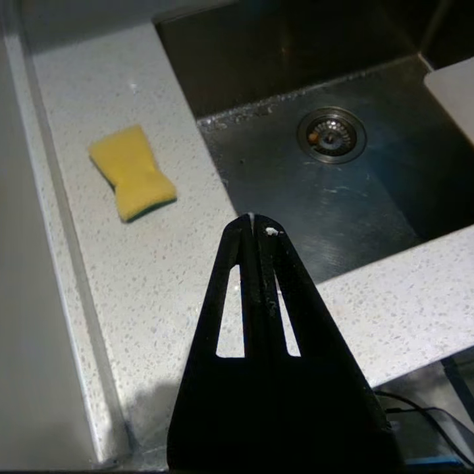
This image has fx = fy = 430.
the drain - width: 118 millimeters
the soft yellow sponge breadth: 47 millimeters
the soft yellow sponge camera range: 416 millimeters
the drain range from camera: 748 millimeters
